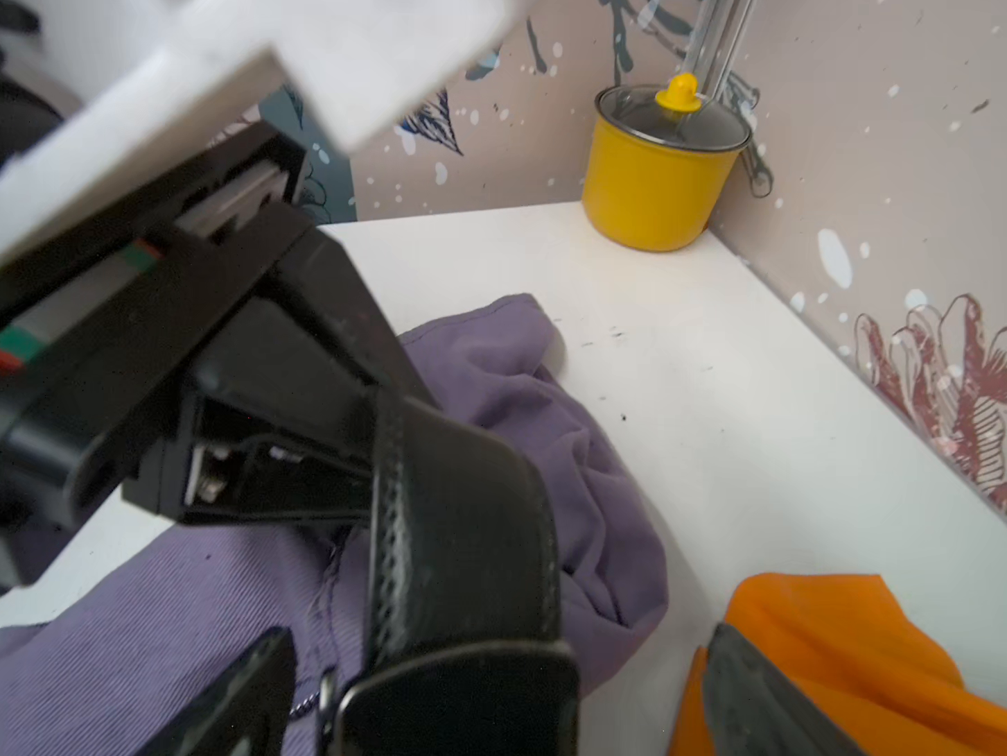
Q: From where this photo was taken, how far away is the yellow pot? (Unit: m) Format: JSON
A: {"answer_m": 0.475}
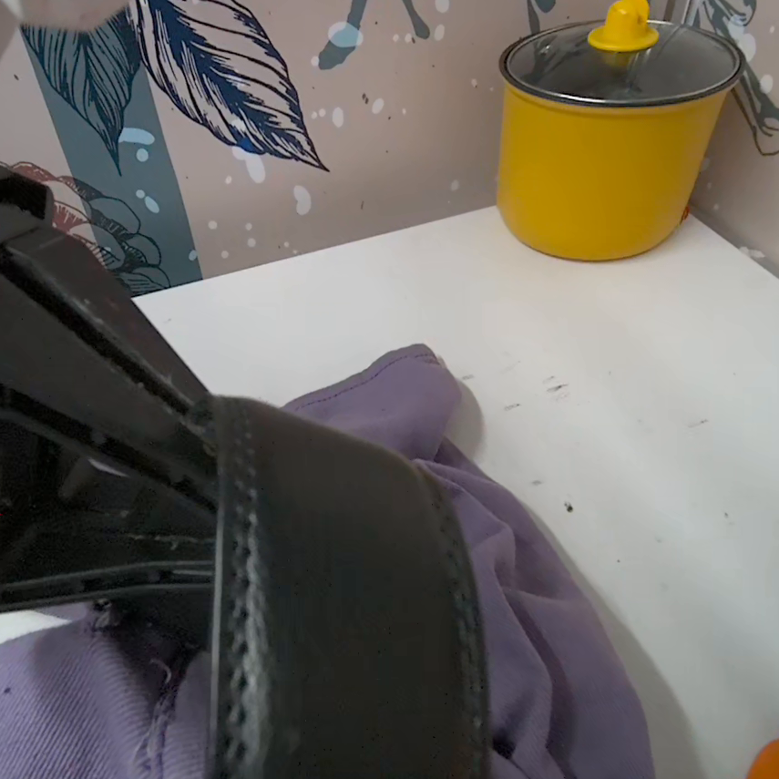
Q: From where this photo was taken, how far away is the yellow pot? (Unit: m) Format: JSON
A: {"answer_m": 0.434}
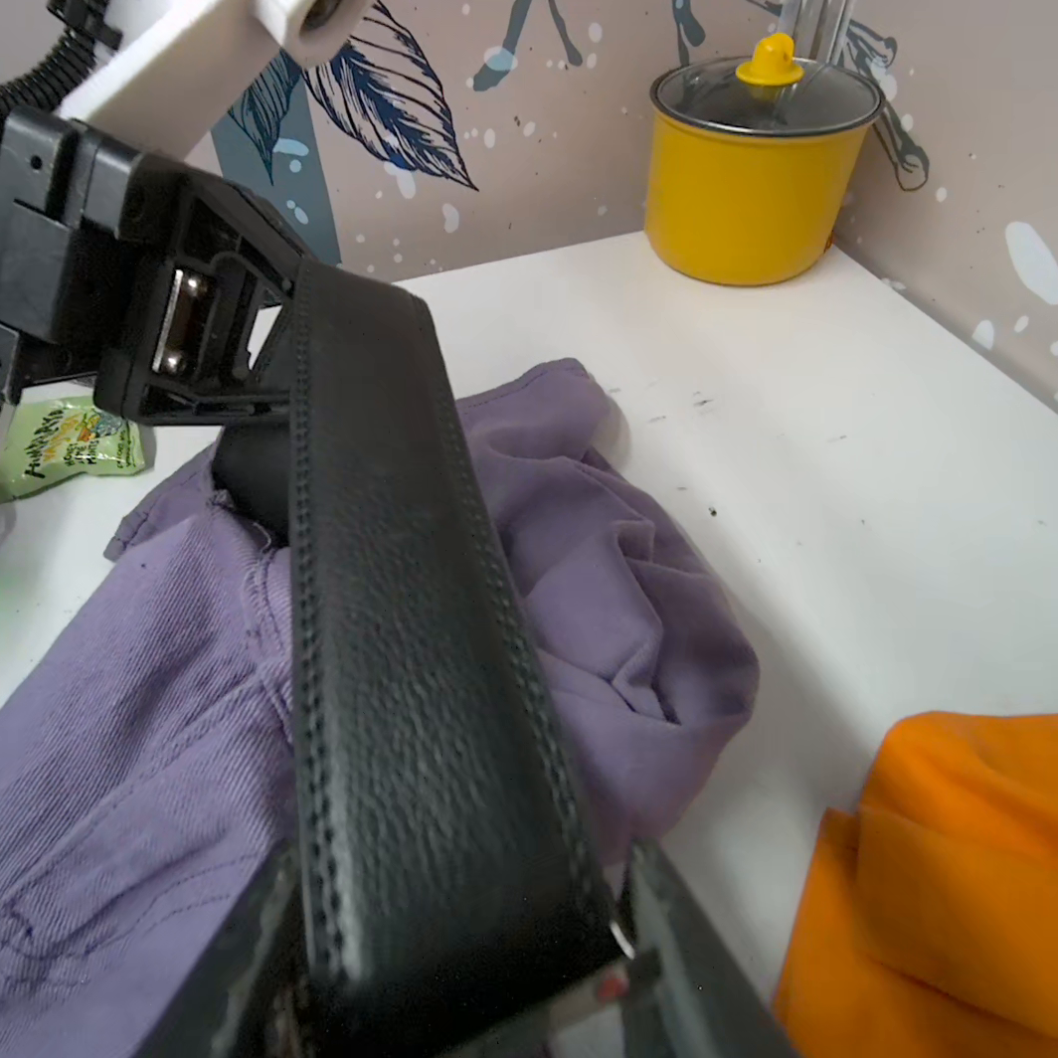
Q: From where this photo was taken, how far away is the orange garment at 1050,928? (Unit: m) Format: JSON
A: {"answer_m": 0.233}
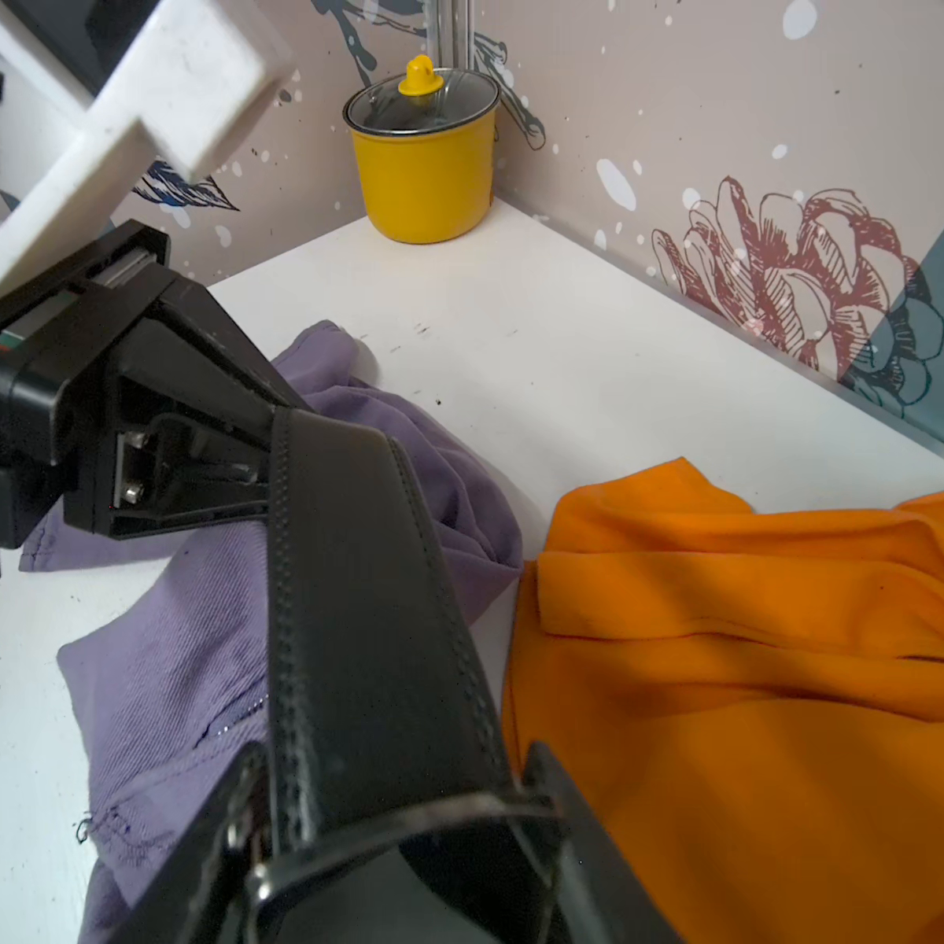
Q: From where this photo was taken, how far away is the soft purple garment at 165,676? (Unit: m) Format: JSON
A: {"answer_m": 0.181}
